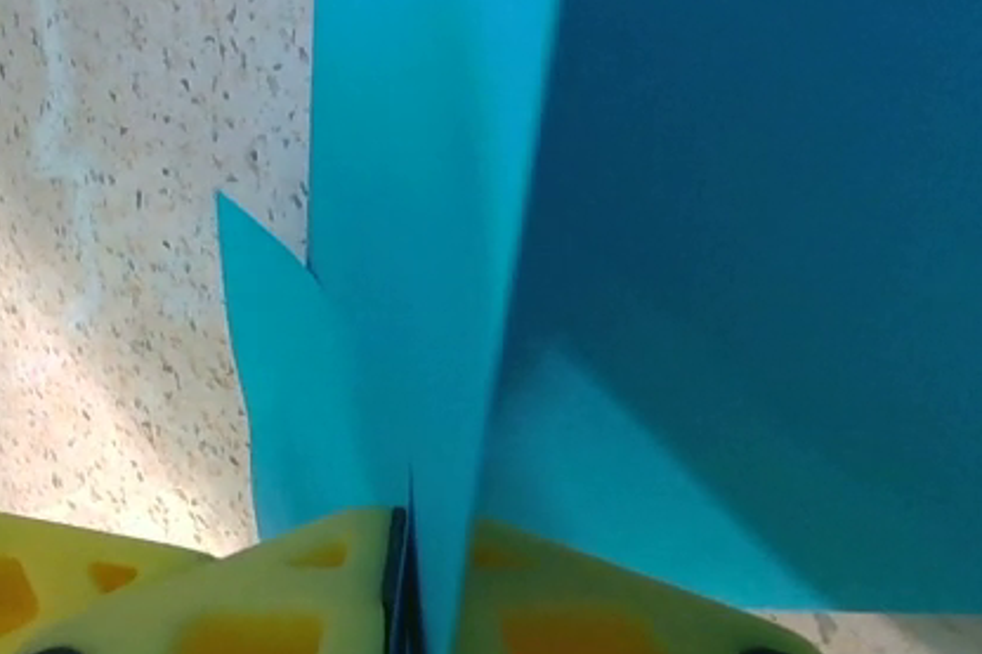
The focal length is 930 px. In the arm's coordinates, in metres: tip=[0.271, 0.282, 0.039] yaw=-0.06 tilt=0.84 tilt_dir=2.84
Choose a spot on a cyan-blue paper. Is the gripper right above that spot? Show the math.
Cyan-blue paper: at (728, 109)
Where the gripper would land: (569, 455)
Gap right in the image ≈ 0.014 m
Gap up in the image ≈ 0.042 m
Image right, in the arm's axes = (cos(yaw), sin(yaw)) = (cos(-0.06), sin(-0.06)) = (0.998, -0.060)
Image up, in the arm's axes = (-sin(yaw), cos(yaw)) = (0.060, 0.998)
Move = gap right × image right + gap up × image up = 0.014 × (0.998, -0.060) + 0.042 × (0.060, 0.998) = (0.016, 0.041) m
Goal = tip + move = (0.271, 0.282) + (0.016, 0.041) = (0.287, 0.323) m
Length of the move = √(0.016² + 0.041²) = 0.044 m
Lined up (within 0.02 m)? 0.044 ≥ 0.02, so no
